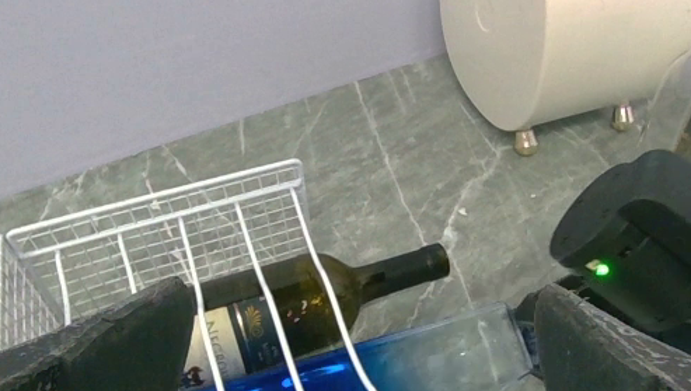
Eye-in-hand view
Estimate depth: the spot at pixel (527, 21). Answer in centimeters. 53.3 centimeters
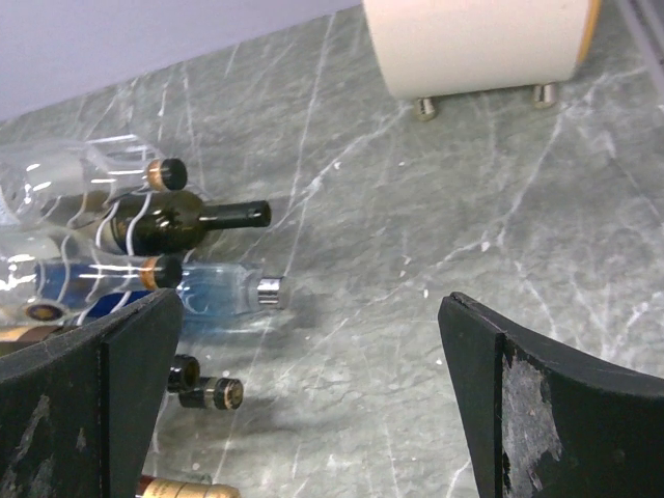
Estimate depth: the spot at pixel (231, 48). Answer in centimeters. 66.7 centimeters
